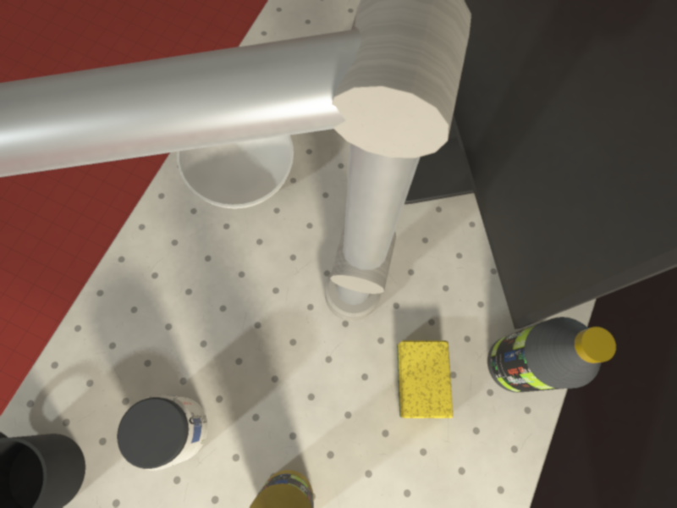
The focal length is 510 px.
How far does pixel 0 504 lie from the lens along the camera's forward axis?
0.532 meters

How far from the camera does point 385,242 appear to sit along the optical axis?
396 mm

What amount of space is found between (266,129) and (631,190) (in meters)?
0.252

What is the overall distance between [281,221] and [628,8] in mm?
453

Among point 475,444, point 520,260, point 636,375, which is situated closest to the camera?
point 520,260

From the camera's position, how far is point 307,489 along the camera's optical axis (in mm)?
512

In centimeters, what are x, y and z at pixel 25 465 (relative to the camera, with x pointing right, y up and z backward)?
(-34.9, -23.5, -56.9)

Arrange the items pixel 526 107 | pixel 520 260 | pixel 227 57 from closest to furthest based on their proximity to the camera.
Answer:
pixel 227 57, pixel 526 107, pixel 520 260

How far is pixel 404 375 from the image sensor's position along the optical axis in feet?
1.932

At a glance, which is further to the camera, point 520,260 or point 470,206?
point 470,206

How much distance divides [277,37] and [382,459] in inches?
23.56

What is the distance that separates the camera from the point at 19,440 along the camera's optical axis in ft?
1.639

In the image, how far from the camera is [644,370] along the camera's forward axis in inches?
37.19

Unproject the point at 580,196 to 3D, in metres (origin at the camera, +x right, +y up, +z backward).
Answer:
(0.186, 0.044, -0.394)

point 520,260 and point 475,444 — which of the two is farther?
point 475,444

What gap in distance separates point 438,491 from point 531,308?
24.2 cm

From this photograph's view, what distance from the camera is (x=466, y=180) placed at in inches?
27.16

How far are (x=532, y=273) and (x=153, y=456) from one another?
40.5 centimetres

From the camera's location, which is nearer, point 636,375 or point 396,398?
point 396,398

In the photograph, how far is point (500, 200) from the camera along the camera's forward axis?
0.535m

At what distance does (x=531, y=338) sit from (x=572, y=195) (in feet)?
0.551

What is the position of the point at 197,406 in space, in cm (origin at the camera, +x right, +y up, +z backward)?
(-15.9, -17.2, -57.6)

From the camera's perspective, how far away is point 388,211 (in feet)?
1.078
